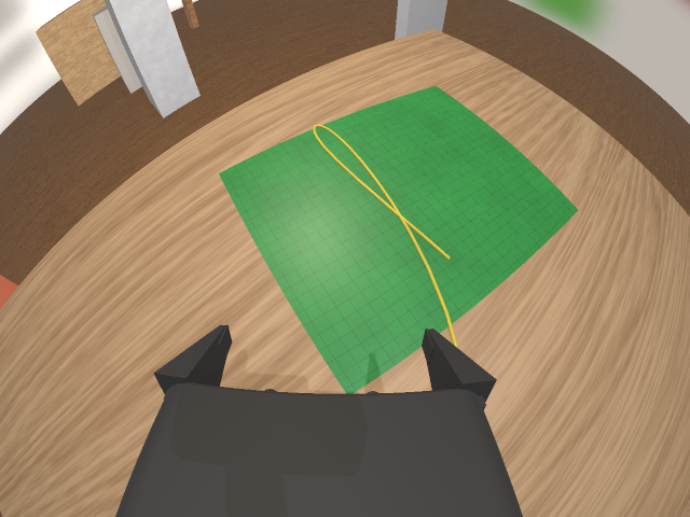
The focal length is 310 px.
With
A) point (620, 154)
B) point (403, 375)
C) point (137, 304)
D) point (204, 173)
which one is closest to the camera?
point (403, 375)

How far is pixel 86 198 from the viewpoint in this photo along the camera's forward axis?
45.95 inches

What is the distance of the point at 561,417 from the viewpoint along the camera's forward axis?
0.724 ft

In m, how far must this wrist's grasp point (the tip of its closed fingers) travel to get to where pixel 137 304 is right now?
0.252

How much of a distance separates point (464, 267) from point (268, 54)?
2.034m

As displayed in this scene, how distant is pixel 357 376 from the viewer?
0.820ft

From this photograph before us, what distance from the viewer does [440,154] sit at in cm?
36.6

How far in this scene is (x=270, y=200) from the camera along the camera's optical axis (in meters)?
0.335

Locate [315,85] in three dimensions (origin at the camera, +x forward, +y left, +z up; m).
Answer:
(0.444, 0.048, 0.281)

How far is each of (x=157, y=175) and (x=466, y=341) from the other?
1.421 ft

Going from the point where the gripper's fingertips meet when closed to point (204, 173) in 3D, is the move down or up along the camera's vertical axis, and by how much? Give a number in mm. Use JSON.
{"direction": "up", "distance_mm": 150}

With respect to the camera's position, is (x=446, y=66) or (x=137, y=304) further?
(x=446, y=66)

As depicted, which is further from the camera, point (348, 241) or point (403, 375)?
point (348, 241)

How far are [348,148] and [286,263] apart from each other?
17.0cm

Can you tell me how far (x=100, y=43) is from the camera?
145.5 cm

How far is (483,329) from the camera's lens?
267mm

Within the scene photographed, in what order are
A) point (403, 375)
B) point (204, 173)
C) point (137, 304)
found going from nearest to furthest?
point (403, 375)
point (137, 304)
point (204, 173)

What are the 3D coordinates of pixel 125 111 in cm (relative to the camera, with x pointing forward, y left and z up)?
(150.2, 144.3, 96.8)

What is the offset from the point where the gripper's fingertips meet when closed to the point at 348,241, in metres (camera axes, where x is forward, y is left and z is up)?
(0.157, -0.013, 0.057)

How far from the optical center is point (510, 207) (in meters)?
0.329

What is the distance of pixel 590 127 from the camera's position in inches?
16.61

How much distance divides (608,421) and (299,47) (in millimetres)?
2252

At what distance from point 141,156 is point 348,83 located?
4.415 feet

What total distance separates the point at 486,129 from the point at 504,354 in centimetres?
31.9

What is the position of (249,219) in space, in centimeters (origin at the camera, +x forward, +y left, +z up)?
(32.4, 10.4, 4.3)

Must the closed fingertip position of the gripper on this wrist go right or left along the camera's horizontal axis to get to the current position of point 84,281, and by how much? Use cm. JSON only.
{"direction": "left", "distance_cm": 32.1}
